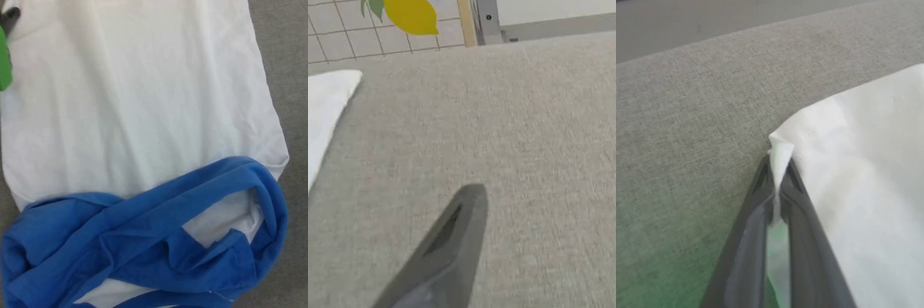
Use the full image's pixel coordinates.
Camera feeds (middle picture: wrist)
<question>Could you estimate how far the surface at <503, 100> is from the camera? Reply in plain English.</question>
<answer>The estimated depth of the surface at <503, 100> from the camera is 0.245 m.</answer>
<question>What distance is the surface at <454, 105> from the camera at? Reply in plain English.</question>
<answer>The distance from the camera to the surface at <454, 105> is 0.249 m.</answer>
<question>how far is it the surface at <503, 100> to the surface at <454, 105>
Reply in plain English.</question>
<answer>The Euclidean distance from the surface at <503, 100> to the surface at <454, 105> measures 0.027 m.</answer>
